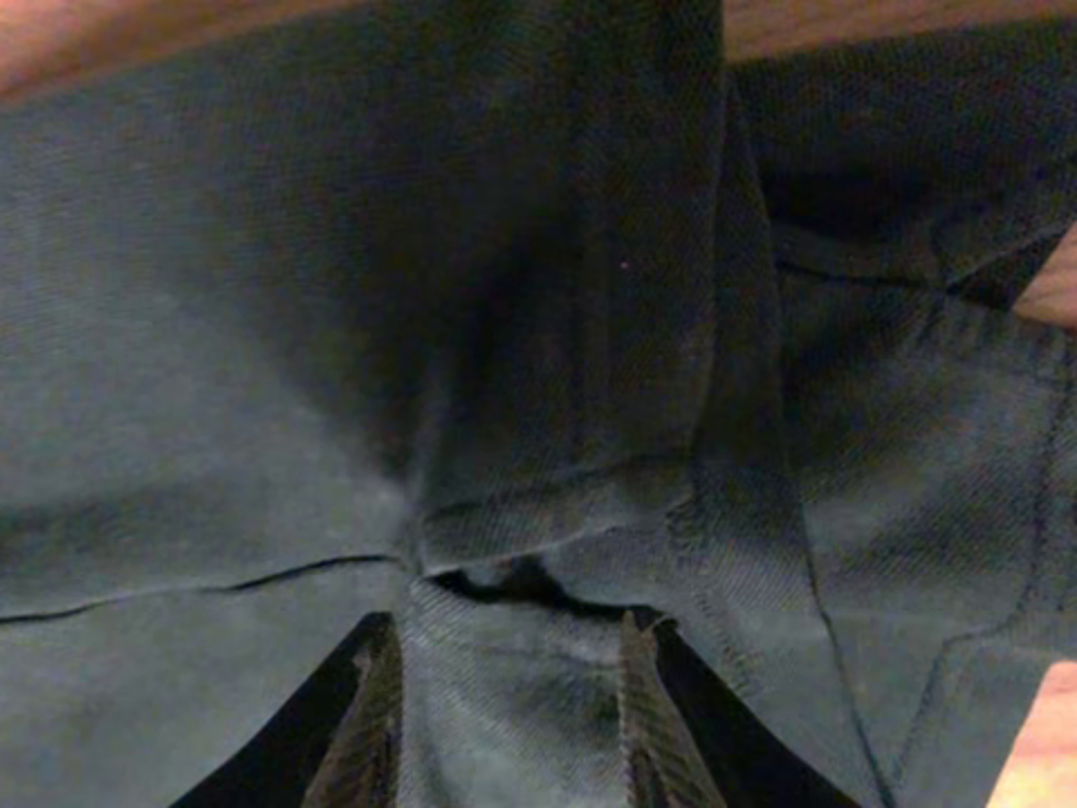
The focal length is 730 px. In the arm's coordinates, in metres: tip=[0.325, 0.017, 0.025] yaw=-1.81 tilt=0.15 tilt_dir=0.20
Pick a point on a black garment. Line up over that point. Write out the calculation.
Black garment: at (434, 304)
Going straight down, the gripper lands at: (519, 526)
Error right in the image ≈ -0.016 m
Error up in the image ≈ 0.039 m
Image right, in the arm's axes = (cos(yaw), sin(yaw)) = (cos(-1.81), sin(-1.81)) = (-0.237, -0.972)
Image up, in the arm's axes = (-sin(yaw), cos(yaw)) = (0.972, -0.237)
Move = error right · image right + error up · image up = -0.016 · (-0.237, -0.972) + 0.039 · (0.972, -0.237) = (0.042, 0.006) m
Goal = tip + move = (0.325, 0.017) + (0.042, 0.006) = (0.367, 0.023) m
Distance to move = √(0.042² + 0.006²) = 0.042 m
Already lined up (within 0.02 m)? 0.042 ≥ 0.02, so no
